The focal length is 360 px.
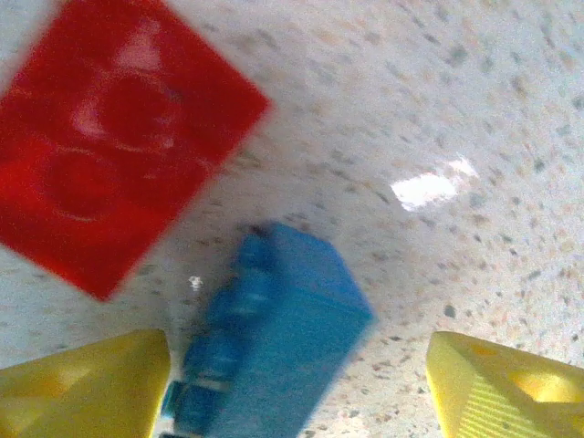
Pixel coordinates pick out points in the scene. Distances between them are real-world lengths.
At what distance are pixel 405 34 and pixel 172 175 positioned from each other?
0.059 meters

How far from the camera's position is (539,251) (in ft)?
0.348

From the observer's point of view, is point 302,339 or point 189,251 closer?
point 302,339

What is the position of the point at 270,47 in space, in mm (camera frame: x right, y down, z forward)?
(-5, -36, 75)

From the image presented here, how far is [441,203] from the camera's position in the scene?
0.312ft

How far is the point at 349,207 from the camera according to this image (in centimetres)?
9.1

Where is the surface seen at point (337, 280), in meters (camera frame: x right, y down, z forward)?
(0.009, 0.013, 0.074)

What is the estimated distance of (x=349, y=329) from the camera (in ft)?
0.224

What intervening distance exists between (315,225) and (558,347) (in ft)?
0.335

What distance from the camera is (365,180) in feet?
0.293

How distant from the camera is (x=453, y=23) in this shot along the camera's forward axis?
7.9 cm

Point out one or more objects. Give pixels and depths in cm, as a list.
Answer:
- small blue studded plastic brick (274, 320): 6.4 cm

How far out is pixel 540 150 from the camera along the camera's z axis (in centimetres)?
9.4

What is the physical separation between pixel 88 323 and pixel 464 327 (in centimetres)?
11.0

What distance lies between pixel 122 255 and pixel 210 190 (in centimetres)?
2.8

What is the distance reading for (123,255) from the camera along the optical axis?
0.205 ft
